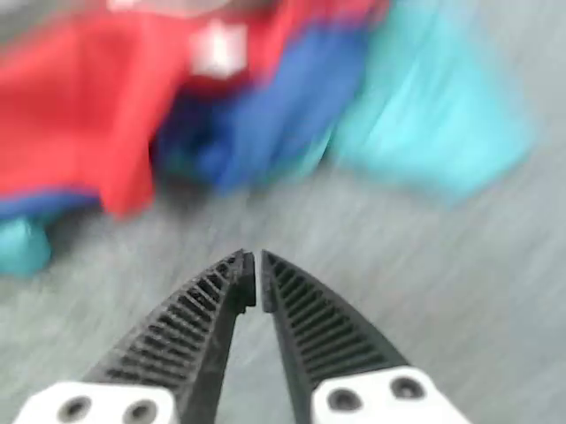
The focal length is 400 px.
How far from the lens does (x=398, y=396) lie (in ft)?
0.252

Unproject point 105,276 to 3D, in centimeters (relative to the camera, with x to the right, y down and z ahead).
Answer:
(-8.6, 3.5, 20.1)

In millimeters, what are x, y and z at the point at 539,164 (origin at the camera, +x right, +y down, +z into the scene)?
(197, -32, 304)

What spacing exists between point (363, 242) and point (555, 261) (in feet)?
0.463

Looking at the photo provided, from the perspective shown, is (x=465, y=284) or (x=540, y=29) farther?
(x=540, y=29)

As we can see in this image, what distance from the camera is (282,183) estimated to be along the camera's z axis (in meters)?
0.246

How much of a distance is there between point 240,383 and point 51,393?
0.136 meters

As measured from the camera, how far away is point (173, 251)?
0.702ft

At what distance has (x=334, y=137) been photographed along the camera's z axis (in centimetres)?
24.3

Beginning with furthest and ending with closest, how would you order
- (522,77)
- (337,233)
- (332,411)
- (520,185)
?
1. (522,77)
2. (520,185)
3. (337,233)
4. (332,411)

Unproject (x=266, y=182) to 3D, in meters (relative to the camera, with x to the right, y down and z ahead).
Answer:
(-0.007, -0.015, 0.244)

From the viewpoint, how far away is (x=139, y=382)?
0.080 meters

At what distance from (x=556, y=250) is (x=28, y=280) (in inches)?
12.66

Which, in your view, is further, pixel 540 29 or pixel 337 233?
pixel 540 29

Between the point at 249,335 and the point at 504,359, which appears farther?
the point at 504,359

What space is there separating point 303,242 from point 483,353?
123mm

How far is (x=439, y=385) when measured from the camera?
0.727 ft

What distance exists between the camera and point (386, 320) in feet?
0.746

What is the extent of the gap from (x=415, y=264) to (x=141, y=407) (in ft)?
0.668

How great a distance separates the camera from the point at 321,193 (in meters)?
0.250

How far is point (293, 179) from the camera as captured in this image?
0.249 metres

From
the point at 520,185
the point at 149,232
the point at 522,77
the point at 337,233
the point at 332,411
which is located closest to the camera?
the point at 332,411

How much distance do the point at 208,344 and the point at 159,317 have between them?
0.015 metres
